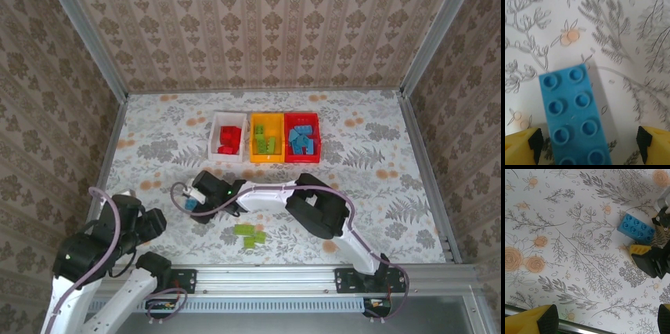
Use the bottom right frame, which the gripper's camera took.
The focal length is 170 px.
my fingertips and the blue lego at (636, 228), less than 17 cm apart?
no
